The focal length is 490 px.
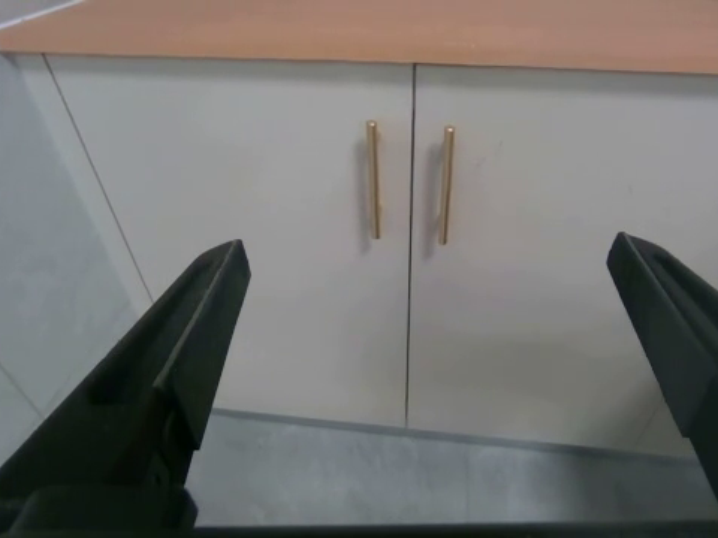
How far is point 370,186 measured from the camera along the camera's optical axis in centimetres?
52.3

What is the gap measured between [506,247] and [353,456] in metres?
0.60

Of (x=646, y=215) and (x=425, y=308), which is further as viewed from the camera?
(x=425, y=308)

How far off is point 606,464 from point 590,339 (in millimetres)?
419

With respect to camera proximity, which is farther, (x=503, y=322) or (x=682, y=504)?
(x=682, y=504)

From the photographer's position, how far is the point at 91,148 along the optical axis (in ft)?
1.93

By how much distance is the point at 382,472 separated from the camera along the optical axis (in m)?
0.94

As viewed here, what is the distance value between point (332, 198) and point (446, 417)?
48.3 centimetres

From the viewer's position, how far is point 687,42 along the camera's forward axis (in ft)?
1.50

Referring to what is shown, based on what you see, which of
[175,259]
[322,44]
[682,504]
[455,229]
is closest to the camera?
[322,44]

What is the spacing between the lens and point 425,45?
1.451 feet

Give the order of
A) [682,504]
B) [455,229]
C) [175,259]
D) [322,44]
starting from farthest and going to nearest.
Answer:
[682,504] → [175,259] → [455,229] → [322,44]

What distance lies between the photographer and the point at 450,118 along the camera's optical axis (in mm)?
483

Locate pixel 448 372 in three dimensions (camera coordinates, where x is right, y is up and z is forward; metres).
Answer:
(0.141, -0.166, 0.760)

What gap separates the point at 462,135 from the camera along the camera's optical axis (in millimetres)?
492

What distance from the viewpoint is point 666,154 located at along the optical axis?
18.34 inches

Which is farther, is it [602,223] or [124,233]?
[124,233]

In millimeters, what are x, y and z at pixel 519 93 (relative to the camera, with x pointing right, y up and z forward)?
(153, 168, 452)

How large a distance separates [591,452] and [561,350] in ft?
1.31

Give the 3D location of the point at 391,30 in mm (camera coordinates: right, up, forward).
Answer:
(32, 243, 492)

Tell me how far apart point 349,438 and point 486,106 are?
2.488 feet

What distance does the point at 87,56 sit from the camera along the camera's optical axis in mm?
513

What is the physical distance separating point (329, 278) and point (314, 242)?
0.206 feet
